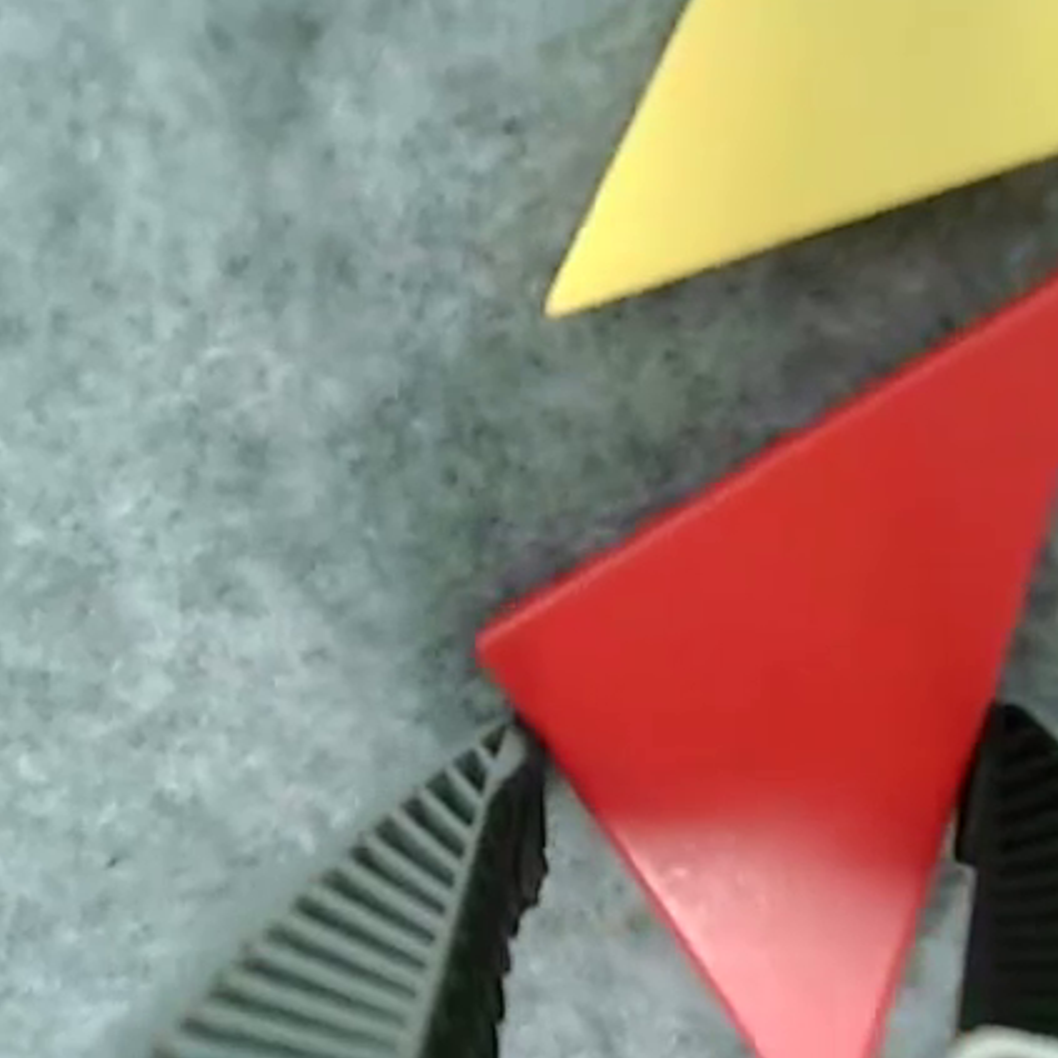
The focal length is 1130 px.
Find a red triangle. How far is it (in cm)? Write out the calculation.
Pixel: (761, 681)
Opposite edges: (578, 572), (987, 706)
Size in the image = √((987 − 578)² + (706 − 572)²) = 430 px
True size ≈ 4.5 cm
Depth = focal length × true size / size in the image = 1130 × 4.5 / 430 = 11.8 cm
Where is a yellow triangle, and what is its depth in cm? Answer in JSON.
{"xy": [806, 111], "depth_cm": 10.9}
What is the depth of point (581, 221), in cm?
11.9
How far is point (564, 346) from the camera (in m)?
0.123
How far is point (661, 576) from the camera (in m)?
0.115
